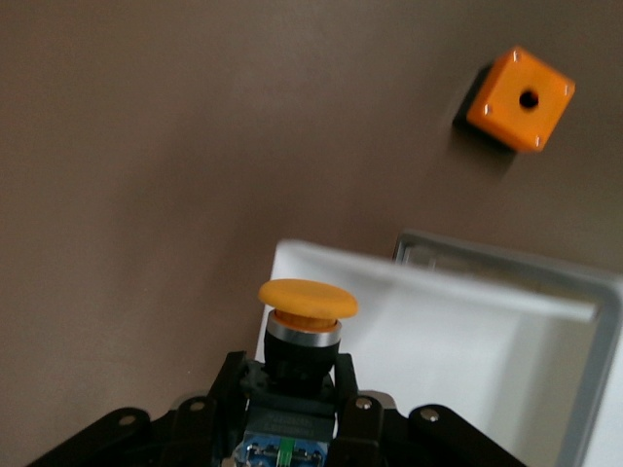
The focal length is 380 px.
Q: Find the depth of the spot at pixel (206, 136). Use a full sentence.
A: The range from the camera to the spot at pixel (206, 136) is 404 mm.
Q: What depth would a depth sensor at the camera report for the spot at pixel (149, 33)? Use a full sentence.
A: From the lens, the spot at pixel (149, 33) is about 383 mm away.
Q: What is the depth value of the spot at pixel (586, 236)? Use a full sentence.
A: Along the camera's viewing axis, the spot at pixel (586, 236) is 470 mm out.
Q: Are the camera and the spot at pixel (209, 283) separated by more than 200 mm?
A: Yes.
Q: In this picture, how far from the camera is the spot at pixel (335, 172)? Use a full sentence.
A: From the lens, the spot at pixel (335, 172) is about 424 mm away.
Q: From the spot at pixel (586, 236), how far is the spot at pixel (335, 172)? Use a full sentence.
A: The estimated distance from the spot at pixel (335, 172) to the spot at pixel (586, 236) is 331 mm.
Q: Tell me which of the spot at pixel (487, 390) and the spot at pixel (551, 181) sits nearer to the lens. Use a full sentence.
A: Comparing the spot at pixel (487, 390) and the spot at pixel (551, 181), the smaller distance from the camera belongs to the spot at pixel (487, 390).
